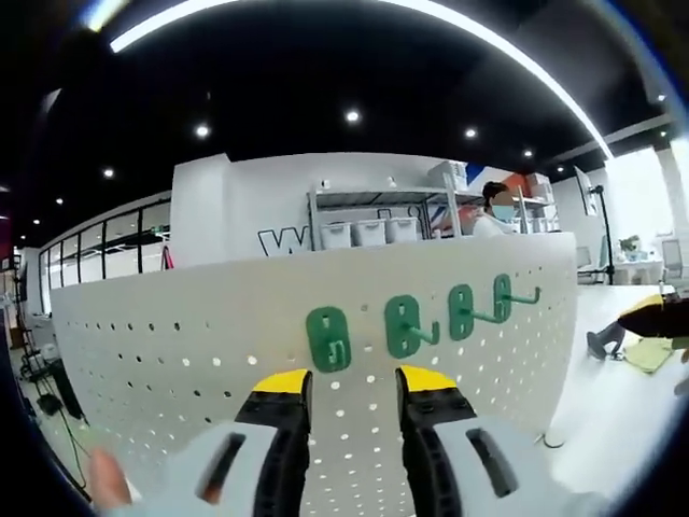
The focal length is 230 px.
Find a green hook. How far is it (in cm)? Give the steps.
Pixel: (328, 338)
Opposite edges: (308, 343), (348, 335)
Size in the image = sqrt((348 - 308)^2 + (343 - 335)^2) = 41 px
Actual size ≈ 2.6 cm
Depth = focal length * actual size / size in the image = 230 * 2.6 / 41 = 14.6 cm
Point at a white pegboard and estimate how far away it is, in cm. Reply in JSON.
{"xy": [160, 334], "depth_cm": 11.3}
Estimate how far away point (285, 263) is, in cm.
13.4
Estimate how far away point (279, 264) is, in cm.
13.3
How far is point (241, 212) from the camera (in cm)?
239.5
